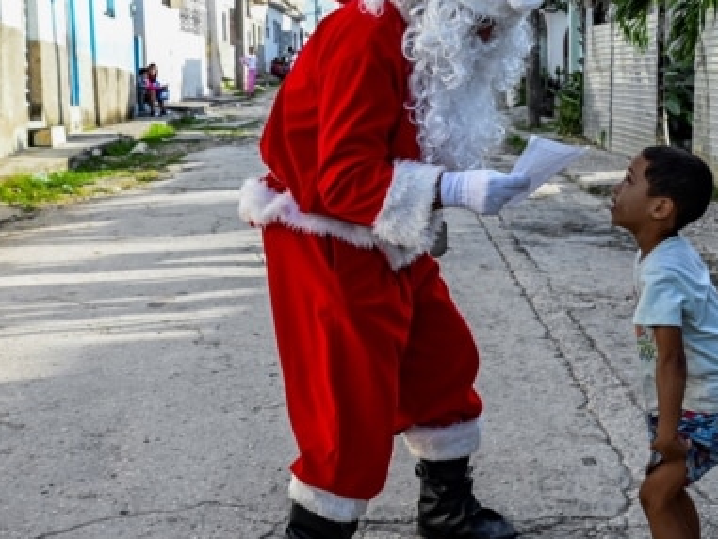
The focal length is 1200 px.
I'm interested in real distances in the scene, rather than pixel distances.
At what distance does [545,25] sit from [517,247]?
805 inches

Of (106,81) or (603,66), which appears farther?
(106,81)

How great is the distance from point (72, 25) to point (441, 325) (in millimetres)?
18824

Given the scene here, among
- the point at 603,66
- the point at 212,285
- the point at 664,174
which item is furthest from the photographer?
the point at 603,66

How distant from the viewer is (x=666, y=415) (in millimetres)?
2477

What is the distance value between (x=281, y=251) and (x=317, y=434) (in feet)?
1.44

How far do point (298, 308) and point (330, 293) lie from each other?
12 cm

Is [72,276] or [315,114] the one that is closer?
[315,114]

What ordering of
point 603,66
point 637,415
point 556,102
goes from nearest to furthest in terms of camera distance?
1. point 637,415
2. point 603,66
3. point 556,102

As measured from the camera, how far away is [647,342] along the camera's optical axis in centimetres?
260

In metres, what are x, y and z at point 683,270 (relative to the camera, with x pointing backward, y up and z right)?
(-2.50, 0.00, 0.69)

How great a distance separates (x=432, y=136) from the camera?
9.14 feet

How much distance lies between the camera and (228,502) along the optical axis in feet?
11.9

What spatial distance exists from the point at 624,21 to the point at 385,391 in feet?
40.4

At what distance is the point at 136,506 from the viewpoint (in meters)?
3.62

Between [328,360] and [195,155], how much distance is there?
1466 cm

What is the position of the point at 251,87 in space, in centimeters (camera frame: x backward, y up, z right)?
(-4254, 637, -372)

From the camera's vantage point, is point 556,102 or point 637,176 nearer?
point 637,176

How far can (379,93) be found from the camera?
2.67 metres

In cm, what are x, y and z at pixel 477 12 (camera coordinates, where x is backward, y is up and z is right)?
(-277, 60, 28)

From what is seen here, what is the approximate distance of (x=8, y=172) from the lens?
45.8 ft

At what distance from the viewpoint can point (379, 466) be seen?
2762 millimetres

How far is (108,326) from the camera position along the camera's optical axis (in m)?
6.19
